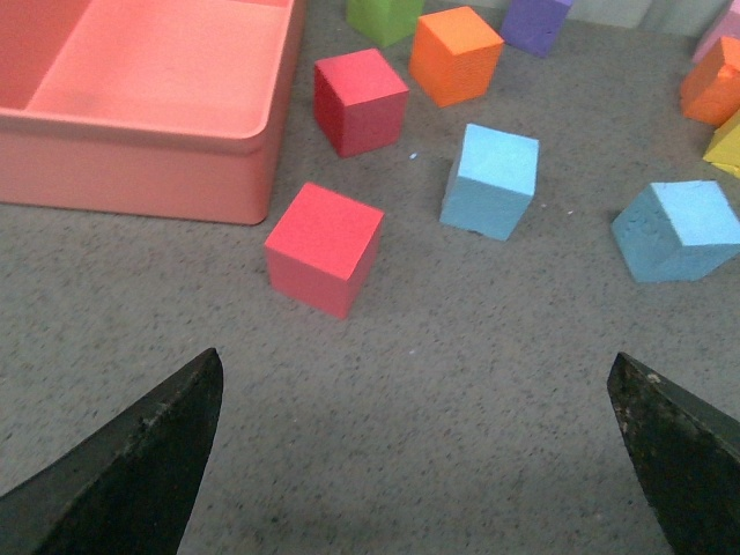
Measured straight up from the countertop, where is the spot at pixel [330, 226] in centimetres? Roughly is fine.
Its height is 6 centimeters.
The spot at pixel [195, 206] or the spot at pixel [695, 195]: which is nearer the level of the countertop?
The spot at pixel [195, 206] is lower.
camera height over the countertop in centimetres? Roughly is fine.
The camera is at 30 centimeters.
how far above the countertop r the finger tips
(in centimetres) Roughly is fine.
The tips are 20 centimeters up.
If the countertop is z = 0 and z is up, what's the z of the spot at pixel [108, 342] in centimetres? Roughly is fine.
Its height is 0 centimeters.
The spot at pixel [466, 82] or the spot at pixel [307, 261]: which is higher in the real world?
The spot at pixel [307, 261] is higher.
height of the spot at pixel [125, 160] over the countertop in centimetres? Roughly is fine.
Its height is 7 centimeters.
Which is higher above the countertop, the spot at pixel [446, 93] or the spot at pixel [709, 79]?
The spot at pixel [709, 79] is higher.
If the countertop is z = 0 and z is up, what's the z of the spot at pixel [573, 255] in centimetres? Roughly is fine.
It's 0 centimeters up.
